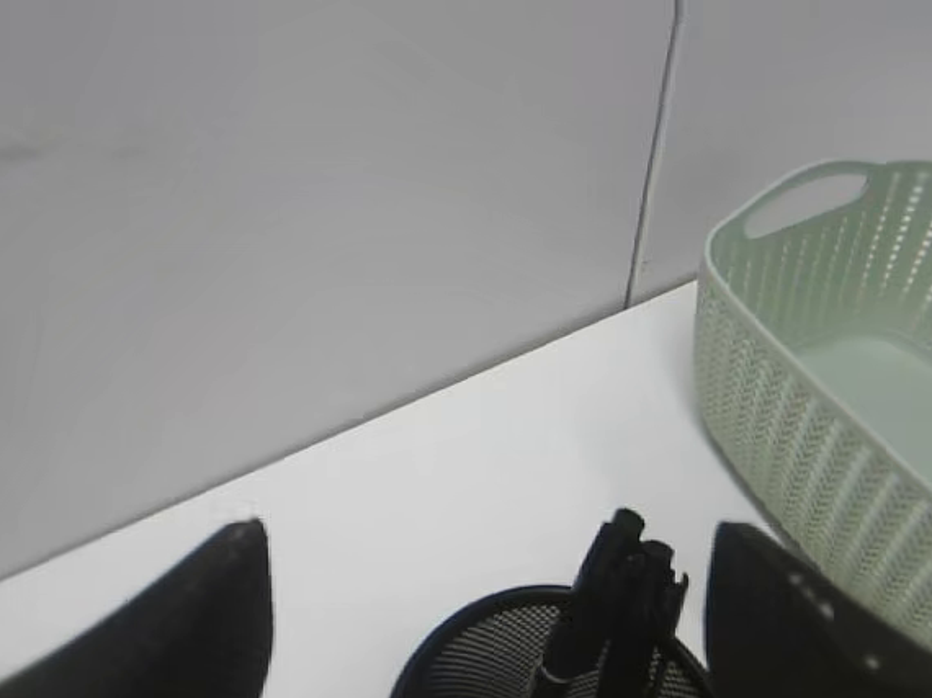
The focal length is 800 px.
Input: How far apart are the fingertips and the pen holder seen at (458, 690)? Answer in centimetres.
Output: 9.3 cm.
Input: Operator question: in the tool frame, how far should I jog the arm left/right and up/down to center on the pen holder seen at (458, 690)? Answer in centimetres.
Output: Left: 0.5 cm and down: 7.4 cm.
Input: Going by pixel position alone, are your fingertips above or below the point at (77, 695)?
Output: Above.
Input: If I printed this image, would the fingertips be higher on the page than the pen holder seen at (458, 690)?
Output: Yes.
